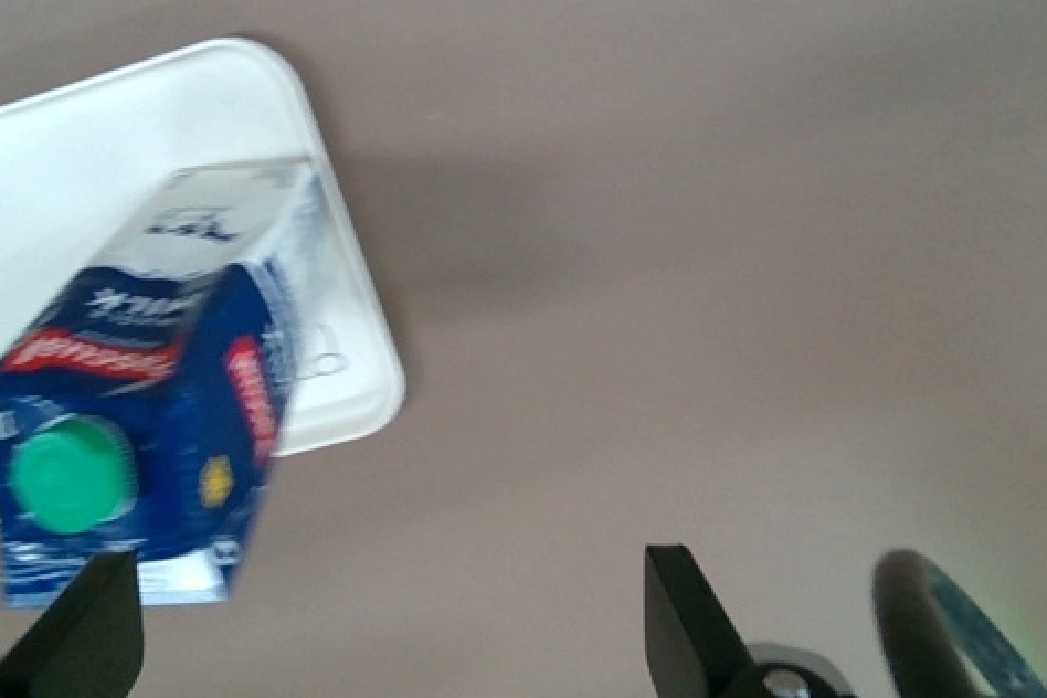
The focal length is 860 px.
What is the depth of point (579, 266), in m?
0.434
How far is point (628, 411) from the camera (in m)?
0.465
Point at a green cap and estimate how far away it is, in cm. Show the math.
Pixel: (73, 473)
Edges: (18, 502), (129, 447)
Apparent size = √((129 - 18)² + (502 - 447)²) = 124 px
Physical size ≈ 3.5 cm
Depth = focal length × physical size / apparent size = 860 × 3.5 / 124 = 24.3 cm
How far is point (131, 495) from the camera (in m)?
0.243
